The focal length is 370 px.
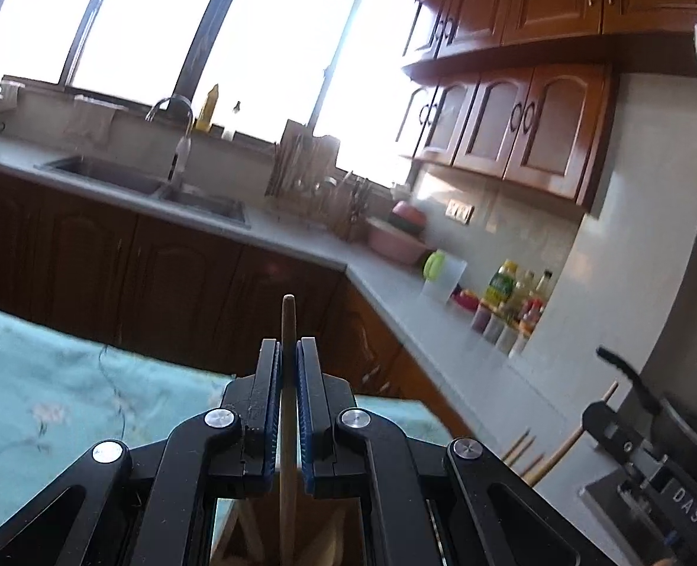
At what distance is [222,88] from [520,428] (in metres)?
1.72

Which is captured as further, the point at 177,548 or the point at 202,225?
the point at 202,225

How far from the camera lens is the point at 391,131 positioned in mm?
1755

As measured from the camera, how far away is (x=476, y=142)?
1189 mm

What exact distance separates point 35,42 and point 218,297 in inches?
66.67

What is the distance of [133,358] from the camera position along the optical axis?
1.454ft

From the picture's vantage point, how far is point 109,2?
1121mm

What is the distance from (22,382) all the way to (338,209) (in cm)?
141.4

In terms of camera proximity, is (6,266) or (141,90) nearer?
(6,266)

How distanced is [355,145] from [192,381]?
5.421ft

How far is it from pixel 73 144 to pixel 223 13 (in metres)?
0.97

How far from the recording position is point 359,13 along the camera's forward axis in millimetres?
1586

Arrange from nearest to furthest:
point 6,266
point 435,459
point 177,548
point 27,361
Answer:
point 177,548 → point 435,459 → point 27,361 → point 6,266

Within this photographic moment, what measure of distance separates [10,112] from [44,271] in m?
0.92

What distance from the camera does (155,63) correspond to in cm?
135.4

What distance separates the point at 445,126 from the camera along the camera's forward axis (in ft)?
4.50

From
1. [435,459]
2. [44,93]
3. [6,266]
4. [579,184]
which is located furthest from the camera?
[44,93]

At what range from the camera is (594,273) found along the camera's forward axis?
2.475 ft

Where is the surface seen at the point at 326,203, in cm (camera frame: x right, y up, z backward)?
(-9.2, 34.1, -155.0)

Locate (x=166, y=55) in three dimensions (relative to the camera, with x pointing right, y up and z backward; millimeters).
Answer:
(-844, 1106, -1359)

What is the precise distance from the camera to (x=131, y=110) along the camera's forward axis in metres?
1.28

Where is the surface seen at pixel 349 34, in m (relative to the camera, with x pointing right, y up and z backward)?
(0.061, 1.296, -1.604)

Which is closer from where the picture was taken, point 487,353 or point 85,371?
point 85,371
